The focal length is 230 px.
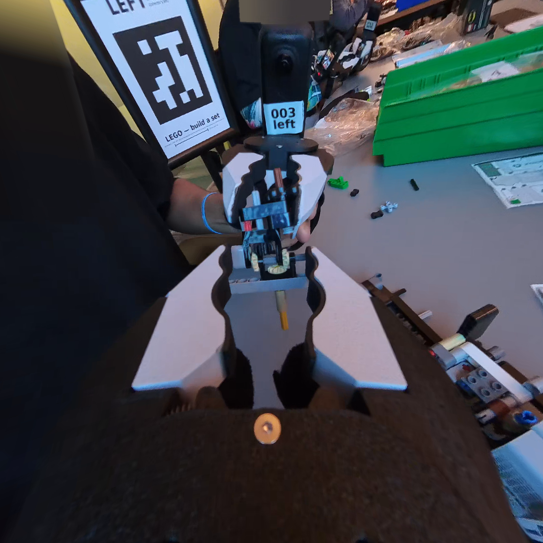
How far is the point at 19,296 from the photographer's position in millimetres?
174

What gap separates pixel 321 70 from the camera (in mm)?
818

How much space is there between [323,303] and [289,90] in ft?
0.695

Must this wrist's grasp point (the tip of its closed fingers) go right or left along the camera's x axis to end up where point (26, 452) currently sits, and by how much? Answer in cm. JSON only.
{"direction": "left", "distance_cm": 18.1}

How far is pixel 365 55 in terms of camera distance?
0.943 m

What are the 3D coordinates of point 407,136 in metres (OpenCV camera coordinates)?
(0.222, -0.219, 0.370)

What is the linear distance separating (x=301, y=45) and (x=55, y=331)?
307mm

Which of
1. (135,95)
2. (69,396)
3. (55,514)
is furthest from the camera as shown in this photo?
(135,95)

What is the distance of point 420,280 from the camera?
25.0 centimetres

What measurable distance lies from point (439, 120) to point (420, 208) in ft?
0.472

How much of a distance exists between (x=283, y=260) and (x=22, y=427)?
22.7 cm

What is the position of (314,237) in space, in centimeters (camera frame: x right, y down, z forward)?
(6.6, -5.3, 35.1)

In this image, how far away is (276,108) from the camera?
221mm

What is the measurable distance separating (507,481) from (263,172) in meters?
0.238

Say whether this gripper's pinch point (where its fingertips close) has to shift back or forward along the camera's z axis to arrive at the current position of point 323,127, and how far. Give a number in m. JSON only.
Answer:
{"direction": "forward", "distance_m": 0.444}

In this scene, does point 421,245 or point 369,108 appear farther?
point 369,108

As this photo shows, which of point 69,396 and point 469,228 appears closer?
point 69,396

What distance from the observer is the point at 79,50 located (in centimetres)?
200.7

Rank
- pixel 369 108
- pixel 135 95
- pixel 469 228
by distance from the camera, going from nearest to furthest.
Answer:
pixel 469 228 → pixel 135 95 → pixel 369 108

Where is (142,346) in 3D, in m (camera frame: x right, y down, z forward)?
(-0.041, 0.024, 0.072)

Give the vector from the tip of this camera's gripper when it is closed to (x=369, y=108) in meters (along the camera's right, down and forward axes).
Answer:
(0.252, -0.404, 0.433)

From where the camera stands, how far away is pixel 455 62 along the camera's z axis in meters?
0.425

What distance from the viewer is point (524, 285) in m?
0.214

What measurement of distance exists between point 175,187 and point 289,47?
27.4 cm

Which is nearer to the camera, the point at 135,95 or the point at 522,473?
the point at 522,473

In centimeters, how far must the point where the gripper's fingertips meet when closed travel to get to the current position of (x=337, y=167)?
40.9

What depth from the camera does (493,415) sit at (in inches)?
5.09
